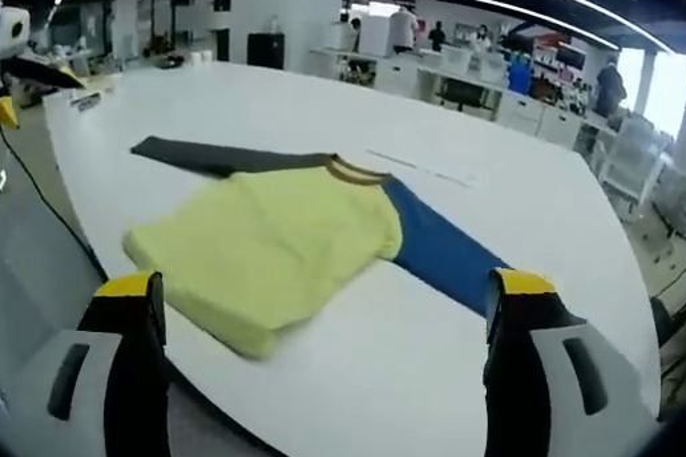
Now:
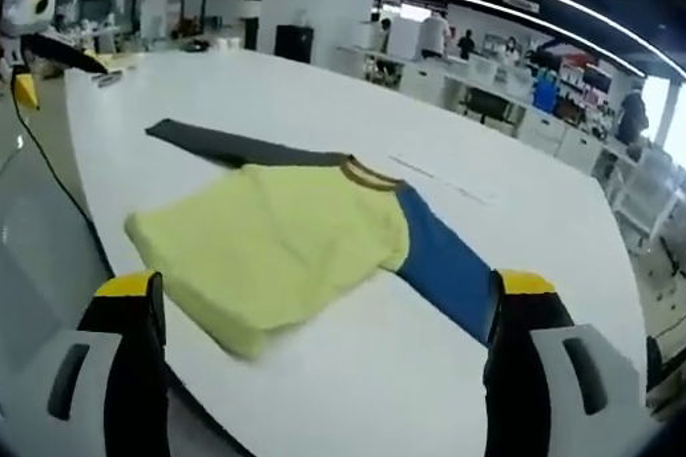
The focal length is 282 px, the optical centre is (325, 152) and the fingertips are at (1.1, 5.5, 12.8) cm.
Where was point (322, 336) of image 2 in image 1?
[328, 330]
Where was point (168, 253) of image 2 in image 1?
[166, 264]
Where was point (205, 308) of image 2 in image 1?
[211, 315]
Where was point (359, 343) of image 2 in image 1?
[365, 332]
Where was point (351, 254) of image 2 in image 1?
[347, 247]
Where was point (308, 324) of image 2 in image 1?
[313, 319]
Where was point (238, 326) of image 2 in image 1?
[245, 328]
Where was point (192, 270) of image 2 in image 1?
[192, 279]
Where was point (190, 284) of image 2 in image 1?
[193, 293]
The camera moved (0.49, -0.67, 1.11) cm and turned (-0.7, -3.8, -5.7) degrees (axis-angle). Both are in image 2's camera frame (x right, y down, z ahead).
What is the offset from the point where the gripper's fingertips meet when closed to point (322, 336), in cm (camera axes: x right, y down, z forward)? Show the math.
In image 1: (328, 330)
Lens distortion: too large to triangulate
Depth by eye ≈ 24.6 cm
Right of the camera ≈ -0.3 cm
Down from the camera ≈ 19.0 cm
From the fingertips = (right, down, depth) - fingertips = (-0.3, 19.0, 24.6) - (1.1, 5.5, 12.8) = (-1.4, 13.5, 11.8) cm
Is that point where the fingertips would close? no
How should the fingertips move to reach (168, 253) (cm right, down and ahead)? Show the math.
In image 1: (166, 264)
Lens distortion: too large to triangulate
Depth by eye ≈ 29.1 cm
Right of the camera ≈ -19.3 cm
Down from the camera ≈ 12.3 cm
From the fingertips = (right, down, depth) - fingertips = (-19.3, 12.3, 29.1) - (1.1, 5.5, 12.8) = (-20.4, 6.8, 16.3) cm
Is that point where the fingertips would close? no
